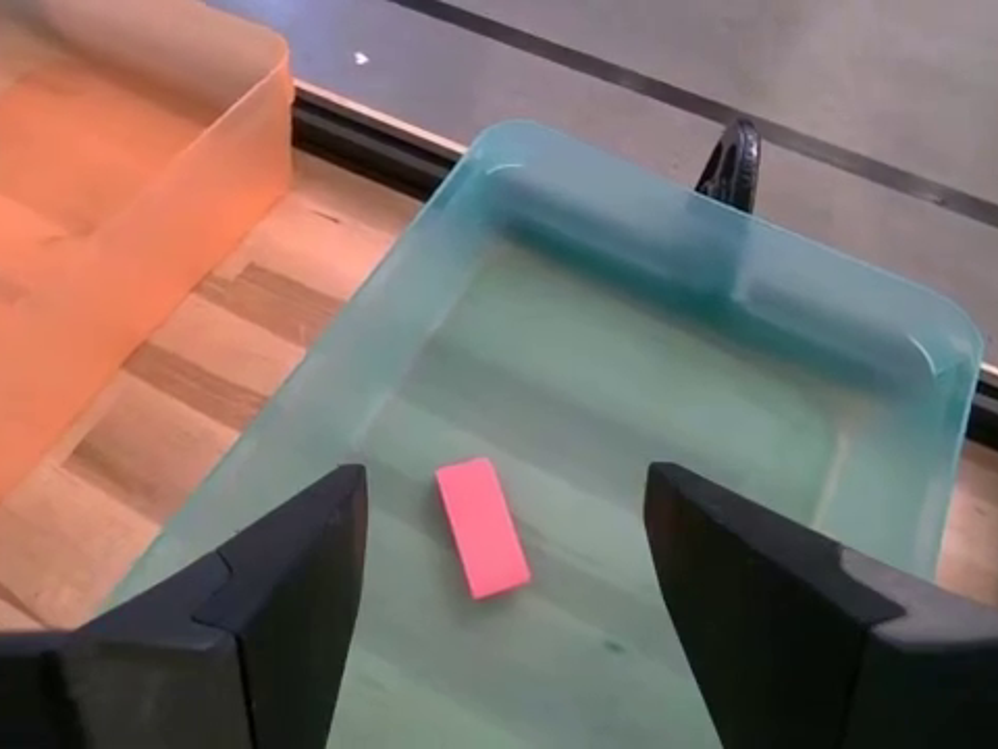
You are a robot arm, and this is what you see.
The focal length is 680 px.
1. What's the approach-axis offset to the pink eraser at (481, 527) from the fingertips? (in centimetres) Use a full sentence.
The forward distance from the fingertips along the tool axis to the pink eraser at (481, 527) is 11.1 centimetres.
